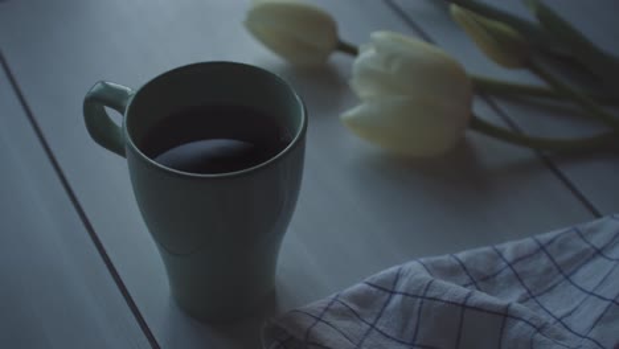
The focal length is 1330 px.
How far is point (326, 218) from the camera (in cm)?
72.3
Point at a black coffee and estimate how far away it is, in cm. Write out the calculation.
Location: (214, 139)
Opposite edges: (142, 143), (288, 135)
Span in the image = √((288 − 142)² + (143 − 135)²) = 146 px
Actual span ≈ 7.1 cm
Distance = focal length × actual span ÷ span in the image = 1330 × 7.1 ÷ 146 = 64.7 cm
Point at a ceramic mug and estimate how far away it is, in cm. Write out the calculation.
Location: (216, 205)
Opposite edges: (173, 70), (245, 313)
Span in the image = √((245 − 173)² + (313 − 70)²) = 253 px
Actual span ≈ 12.0 cm
Distance = focal length × actual span ÷ span in the image = 1330 × 12.0 ÷ 253 = 63.1 cm
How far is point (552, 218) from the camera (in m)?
0.730
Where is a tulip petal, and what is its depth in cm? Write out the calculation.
Location: (409, 124)
Opposite edges: (341, 119), (464, 127)
Span in the image = √((464 − 341)² + (127 − 119)²) = 123 px
Actual span ≈ 6.8 cm
Distance = focal length × actual span ÷ span in the image = 1330 × 6.8 ÷ 123 = 73.5 cm
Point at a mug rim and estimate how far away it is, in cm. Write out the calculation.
Location: (221, 175)
Opposite edges: (123, 130), (307, 120)
Span in the image = √((307 − 123)² + (130 − 120)²) = 184 px
Actual span ≈ 8.4 cm
Distance = focal length × actual span ÷ span in the image = 1330 × 8.4 ÷ 184 = 60.7 cm
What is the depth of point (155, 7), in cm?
86.0
